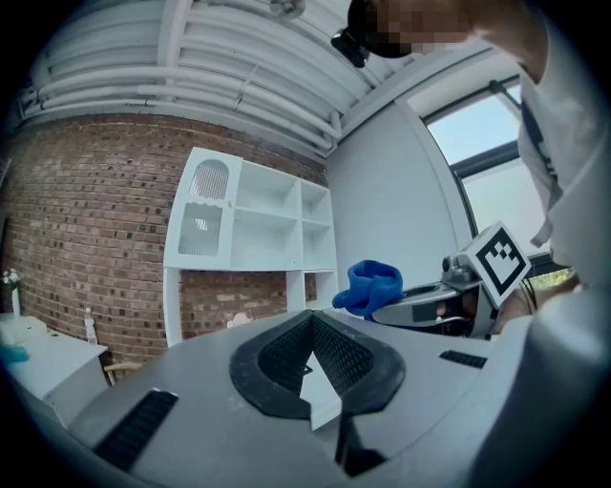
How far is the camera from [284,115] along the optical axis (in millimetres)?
1042

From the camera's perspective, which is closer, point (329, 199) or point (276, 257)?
point (276, 257)

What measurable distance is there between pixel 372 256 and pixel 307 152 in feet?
4.402

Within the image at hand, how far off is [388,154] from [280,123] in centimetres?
98.8

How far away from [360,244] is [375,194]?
0.456m

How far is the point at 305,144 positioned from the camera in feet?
4.323

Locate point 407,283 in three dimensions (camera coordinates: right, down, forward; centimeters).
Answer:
(69.5, 29.7, 87.7)

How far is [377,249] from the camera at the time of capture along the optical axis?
109.7 cm

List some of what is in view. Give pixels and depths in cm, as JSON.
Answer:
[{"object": "cloth", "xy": [371, 286], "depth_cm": 14.1}]

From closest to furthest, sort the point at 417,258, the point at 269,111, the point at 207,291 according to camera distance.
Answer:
the point at 207,291
the point at 417,258
the point at 269,111

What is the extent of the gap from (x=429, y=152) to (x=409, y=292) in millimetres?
1171

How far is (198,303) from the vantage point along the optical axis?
720mm

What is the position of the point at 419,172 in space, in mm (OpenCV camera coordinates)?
(829, -513, 856)

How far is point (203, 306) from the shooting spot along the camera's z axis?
2.413ft

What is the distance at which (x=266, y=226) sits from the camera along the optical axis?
3.225 feet

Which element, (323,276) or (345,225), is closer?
(323,276)

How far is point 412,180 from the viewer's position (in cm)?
90.1

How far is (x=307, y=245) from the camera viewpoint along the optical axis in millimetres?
1182
